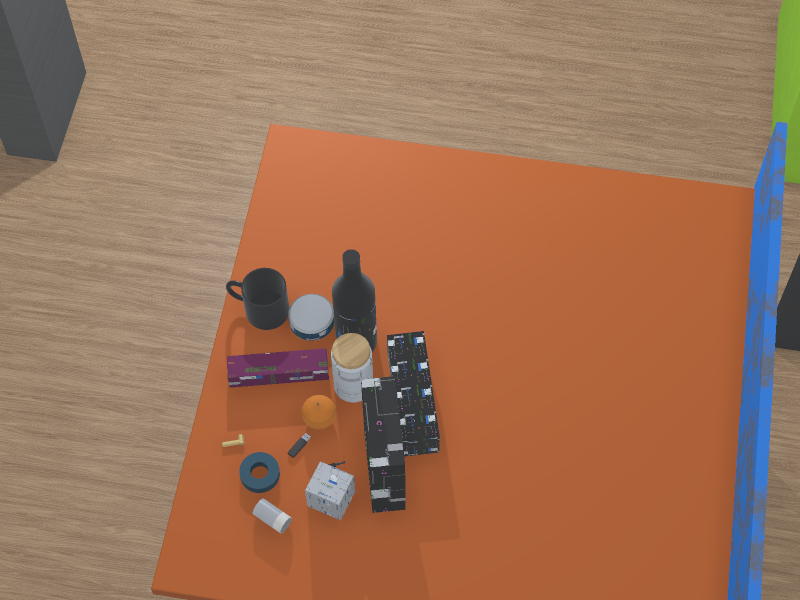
How far off is the spot at (x=445, y=540) from whoever took this picture?
2.70 m
What's the camera depth reading for the spot at (x=416, y=402)?
2.75 m
Where along the depth axis is the spot at (x=798, y=532), counting from the camera?
3.69 m
Estimate the camera's range to the battery at pixel (x=272, y=515).
2.69 m
What's the depth of the box at pixel (x=330, y=490) in this frame?
2.67 m
How much distance separates the camera from the spot at (x=260, y=335)?
2.90 m
Give me the depth of the spot at (x=547, y=330).
2.90 m
